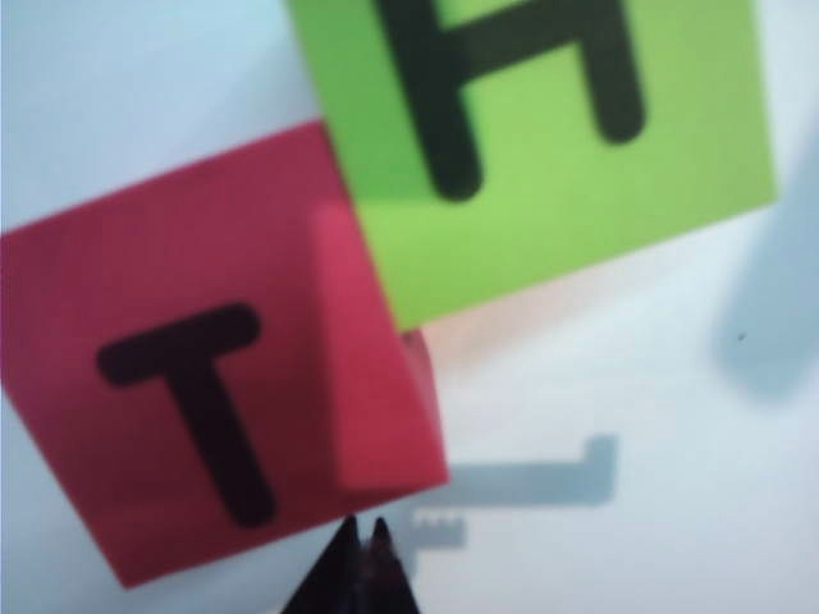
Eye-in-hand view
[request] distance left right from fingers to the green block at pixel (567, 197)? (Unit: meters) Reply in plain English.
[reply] Relative to the jaws, the side-to-side position of the green block at pixel (567, 197) is 0.028 meters right.
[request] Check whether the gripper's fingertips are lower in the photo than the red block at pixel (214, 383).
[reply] Yes.
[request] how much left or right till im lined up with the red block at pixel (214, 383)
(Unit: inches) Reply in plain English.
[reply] I need to move sideways to line up with the red block at pixel (214, 383), and the move is 0.7 inches left.
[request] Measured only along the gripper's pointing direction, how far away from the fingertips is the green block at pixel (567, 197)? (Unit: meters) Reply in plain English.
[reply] The forward offset of the green block at pixel (567, 197) from the gripper's fingertips along the tool axis is 0.007 meters.
